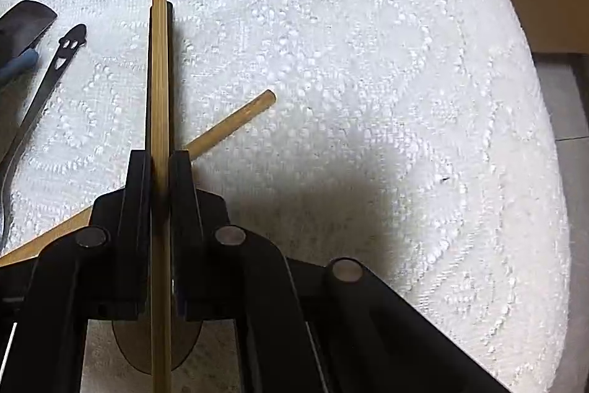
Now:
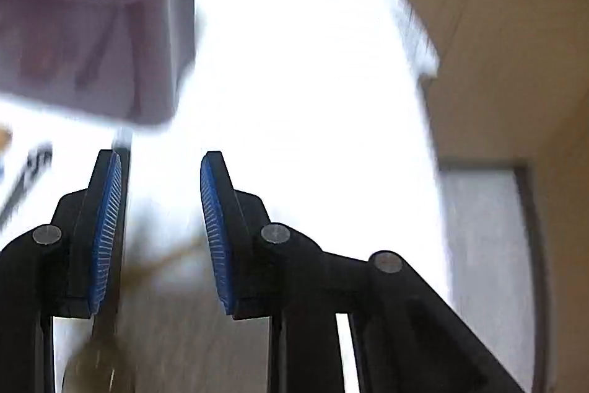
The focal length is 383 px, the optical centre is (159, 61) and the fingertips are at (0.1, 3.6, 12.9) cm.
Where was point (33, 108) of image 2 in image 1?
[63, 1]
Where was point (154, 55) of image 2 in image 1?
out of view
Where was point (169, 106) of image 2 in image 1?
out of view
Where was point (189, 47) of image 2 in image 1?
out of view
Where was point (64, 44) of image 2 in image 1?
out of view
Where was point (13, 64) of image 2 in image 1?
out of view
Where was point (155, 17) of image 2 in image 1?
out of view
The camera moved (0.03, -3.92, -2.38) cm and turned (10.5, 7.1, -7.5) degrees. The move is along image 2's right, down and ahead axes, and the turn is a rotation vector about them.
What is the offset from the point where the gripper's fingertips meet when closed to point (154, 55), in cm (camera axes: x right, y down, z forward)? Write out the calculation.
In image 1: out of view, so can't triangulate
Estimated depth ≈ 19.5 cm
Right of the camera = (x − centre x) × depth ÷ focal length = (154 − 159) × 19.5 ÷ 383 = -0.3 cm
Down from the camera = (y − centre y) × depth ÷ focal length = (55 − 61) × 19.5 ÷ 383 = -0.3 cm
Offset = (right, down, depth) − fingertips = (-0.3, -0.3, 19.5) − (0.1, 3.6, 12.9) = (-0.4, -3.9, 6.6) cm
Would closing now pinch that exact spot? no
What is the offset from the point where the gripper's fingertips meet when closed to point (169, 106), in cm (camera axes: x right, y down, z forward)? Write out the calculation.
In image 1: out of view, so can't triangulate
Estimated depth ≈ 22.8 cm
Right of the camera = (x − centre x) × depth ÷ focal length = (169 − 159) × 22.8 ÷ 383 = 0.6 cm
Down from the camera = (y − centre y) × depth ÷ focal length = (106 − 61) × 22.8 ÷ 383 = 2.7 cm
Offset = (right, down, depth) − fingertips = (0.6, 2.7, 22.8) − (0.1, 3.6, 12.9) = (0.5, -0.9, 9.9) cm
Would closing now pinch that exact spot? no
